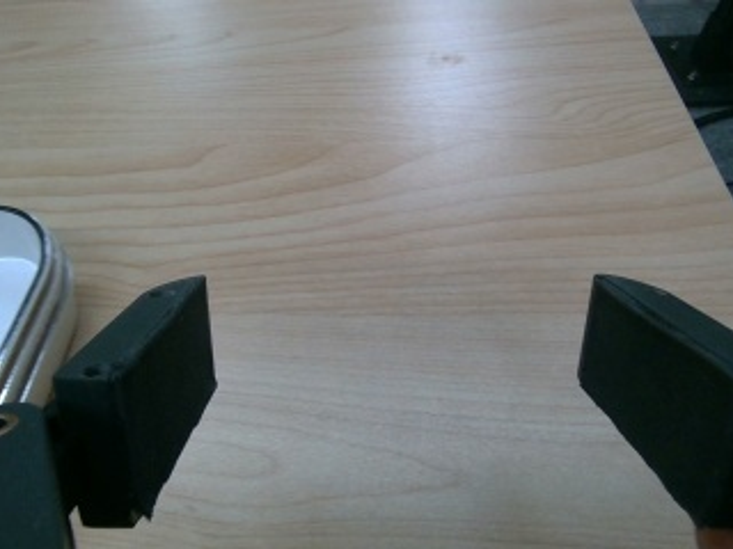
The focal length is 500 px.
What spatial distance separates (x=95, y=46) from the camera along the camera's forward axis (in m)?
0.276

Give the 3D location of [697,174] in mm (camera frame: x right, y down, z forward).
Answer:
(124, -37, 188)

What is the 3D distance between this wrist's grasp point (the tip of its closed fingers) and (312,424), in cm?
5.1

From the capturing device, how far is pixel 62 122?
0.236 metres

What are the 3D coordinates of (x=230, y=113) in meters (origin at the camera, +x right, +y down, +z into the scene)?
(-0.064, -0.075, 0.230)

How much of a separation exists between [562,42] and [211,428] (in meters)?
0.237

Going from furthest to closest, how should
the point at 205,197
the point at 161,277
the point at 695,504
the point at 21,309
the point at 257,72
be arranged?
the point at 257,72 → the point at 205,197 → the point at 161,277 → the point at 21,309 → the point at 695,504

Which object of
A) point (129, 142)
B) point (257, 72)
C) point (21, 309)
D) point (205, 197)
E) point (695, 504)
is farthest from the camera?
point (257, 72)

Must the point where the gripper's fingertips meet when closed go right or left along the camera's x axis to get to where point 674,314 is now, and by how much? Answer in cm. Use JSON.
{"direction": "right", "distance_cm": 4.0}

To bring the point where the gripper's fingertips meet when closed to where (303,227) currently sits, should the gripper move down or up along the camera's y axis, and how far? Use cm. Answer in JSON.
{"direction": "up", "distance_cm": 2.4}

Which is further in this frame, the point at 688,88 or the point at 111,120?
the point at 688,88

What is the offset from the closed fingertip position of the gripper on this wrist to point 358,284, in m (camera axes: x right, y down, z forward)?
(-0.009, -0.003, 0.056)

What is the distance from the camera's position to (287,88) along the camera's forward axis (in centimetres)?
23.9

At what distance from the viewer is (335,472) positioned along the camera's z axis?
0.437 ft

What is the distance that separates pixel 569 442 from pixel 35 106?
11.03 inches

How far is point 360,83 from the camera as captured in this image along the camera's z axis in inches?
9.32

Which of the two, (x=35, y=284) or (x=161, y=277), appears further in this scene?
(x=161, y=277)

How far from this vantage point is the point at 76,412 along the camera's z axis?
0.063 metres

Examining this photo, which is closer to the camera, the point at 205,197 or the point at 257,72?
the point at 205,197

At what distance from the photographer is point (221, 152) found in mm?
215

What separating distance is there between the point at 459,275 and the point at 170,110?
0.162 m

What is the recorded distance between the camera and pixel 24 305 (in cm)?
13.6

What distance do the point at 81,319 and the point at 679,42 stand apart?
1.577 meters

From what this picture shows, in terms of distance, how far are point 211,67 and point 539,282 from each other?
7.77 inches

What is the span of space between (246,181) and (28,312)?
94 millimetres

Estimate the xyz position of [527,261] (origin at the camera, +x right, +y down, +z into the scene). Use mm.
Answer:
(54, -4, 169)

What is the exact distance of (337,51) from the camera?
0.255 meters
